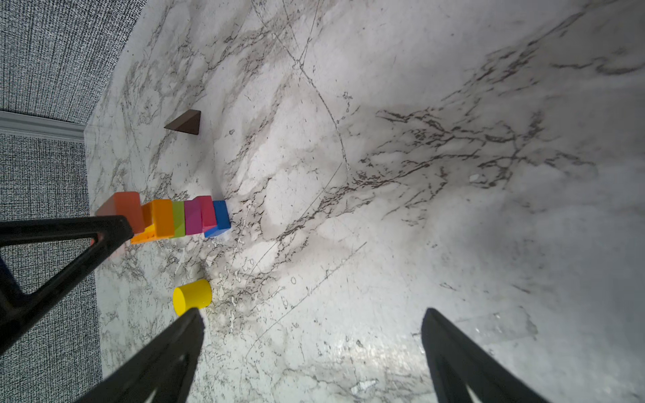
Is it necessary for the yellow cylinder to move right to become aligned with the motionless gripper? Reply YES or NO.
Answer:
YES
what side of the dark brown block @ column 186, row 123 is the gripper on, horizontally speaking, in this image?
Answer:
Right
With the camera as the reference point, is the orange block @ column 158, row 210 farther or closer than the dark brown block @ column 186, row 123?
Answer:
Closer
